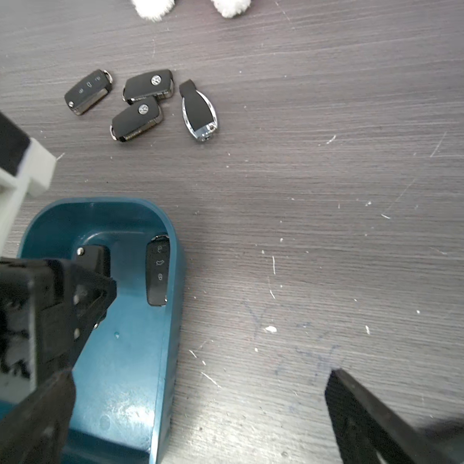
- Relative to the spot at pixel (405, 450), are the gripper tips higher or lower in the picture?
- Higher.
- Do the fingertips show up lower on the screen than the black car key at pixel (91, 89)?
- Yes.
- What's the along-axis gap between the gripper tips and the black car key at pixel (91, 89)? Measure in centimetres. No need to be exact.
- 33cm.
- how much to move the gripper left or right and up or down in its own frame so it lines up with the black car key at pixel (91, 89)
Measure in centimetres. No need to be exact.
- Left by 16cm, up by 9cm.
